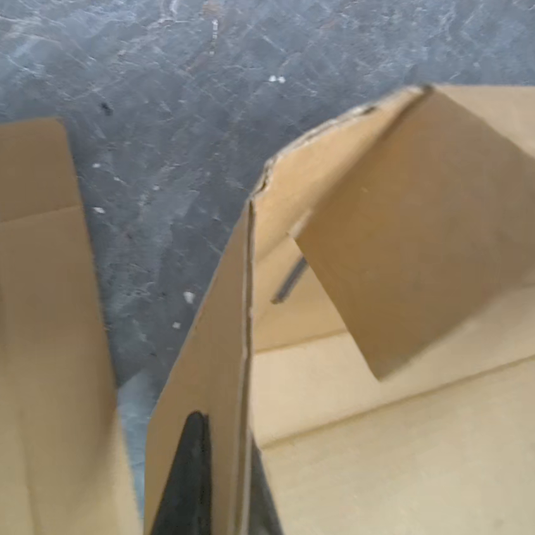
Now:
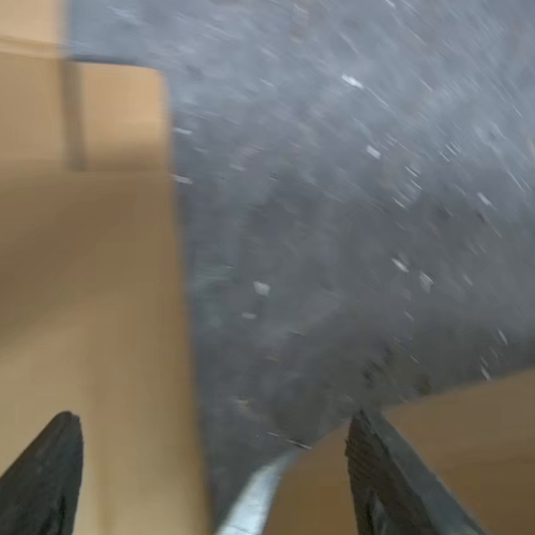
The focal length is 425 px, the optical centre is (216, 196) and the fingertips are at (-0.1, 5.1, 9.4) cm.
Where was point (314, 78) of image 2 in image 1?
[232, 85]
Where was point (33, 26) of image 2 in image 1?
out of view
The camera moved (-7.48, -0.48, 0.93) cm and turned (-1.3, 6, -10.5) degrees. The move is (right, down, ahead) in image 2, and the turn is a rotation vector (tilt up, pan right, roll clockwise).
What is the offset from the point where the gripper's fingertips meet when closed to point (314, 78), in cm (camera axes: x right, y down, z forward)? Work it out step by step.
In image 1: (232, 85)
Lens distortion: small
Without the rotation = (232, 85) rotated by (1.3, -6, 10.5) degrees = (209, 76)
Disparity in x = 209 - 314 = -105 px
Pixels from centre = 209 - 216 = -7 px
Depth = (focal length × move right - pixels from centre × move ahead) / disparity = (425 × (-7.48) - (-7) × 0.93) / (-105) = (-3179 - (-6.51)) / (-105) = -3172.49 / (-105) = 30.2 cm
Right of the camera ≈ 6.9 cm
Down from the camera ≈ -7.8 cm
Offset = (right, down, depth) - fingertips = (6.9, -7.8, 30.2) - (-0.1, 5.1, 9.4) = (7.0, -12.9, 20.8) cm
Between the fingers? no
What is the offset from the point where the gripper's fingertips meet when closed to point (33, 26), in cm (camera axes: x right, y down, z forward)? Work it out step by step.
In image 1: out of view, so can't triangulate
Estimated depth ≈ 20.6 cm
Right of the camera ≈ -8.9 cm
Down from the camera ≈ -7.7 cm
Offset = (right, down, depth) - fingertips = (-8.9, -7.7, 20.6) - (-0.1, 5.1, 9.4) = (-8.8, -12.8, 11.2) cm
Between the fingers? no
